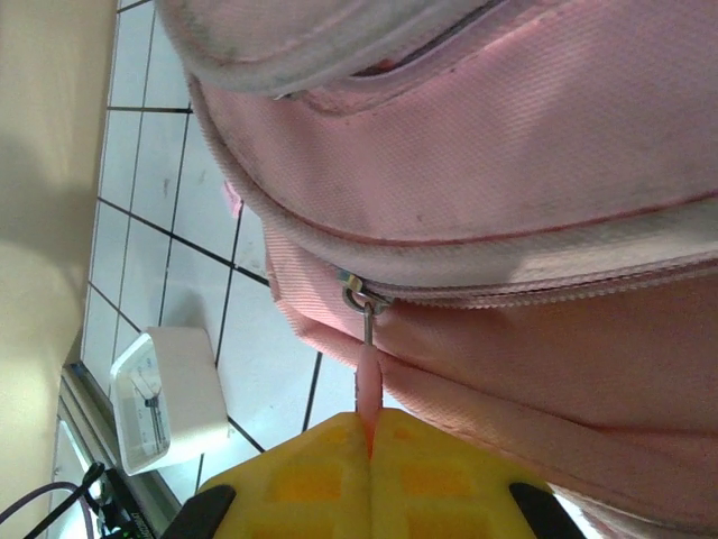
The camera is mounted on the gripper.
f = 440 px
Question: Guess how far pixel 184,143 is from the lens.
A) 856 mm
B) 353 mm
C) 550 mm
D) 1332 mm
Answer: B)

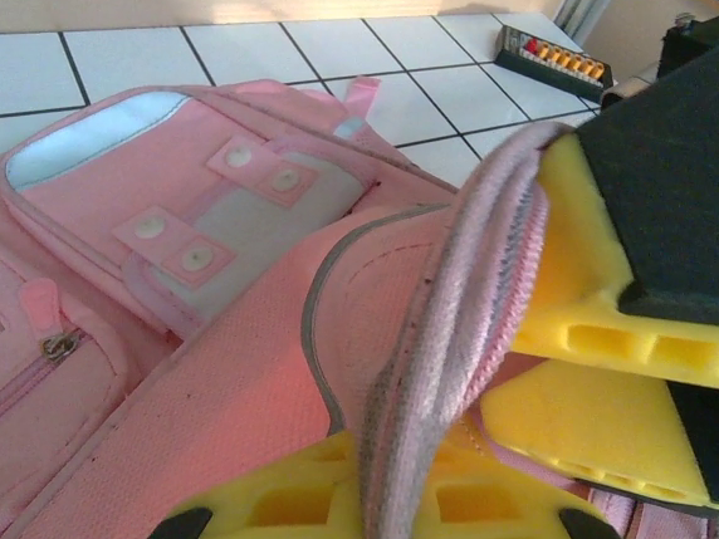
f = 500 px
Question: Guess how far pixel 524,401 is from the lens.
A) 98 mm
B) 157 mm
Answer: B)

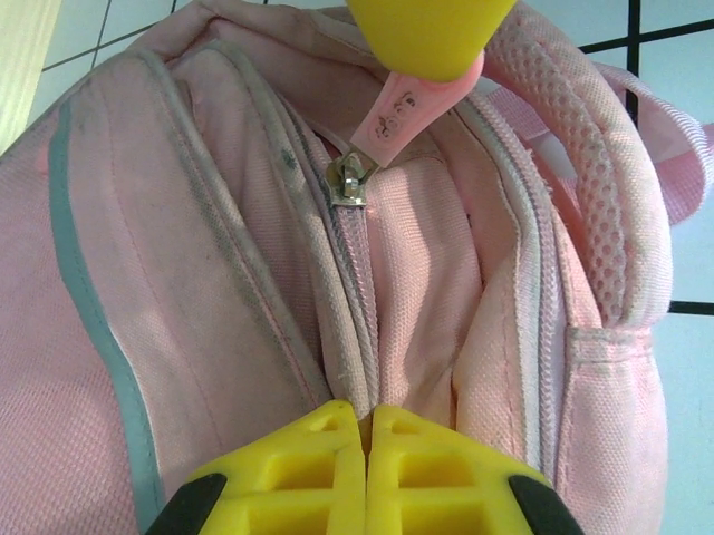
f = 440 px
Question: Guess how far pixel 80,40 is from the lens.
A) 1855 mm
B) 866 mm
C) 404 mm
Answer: C)

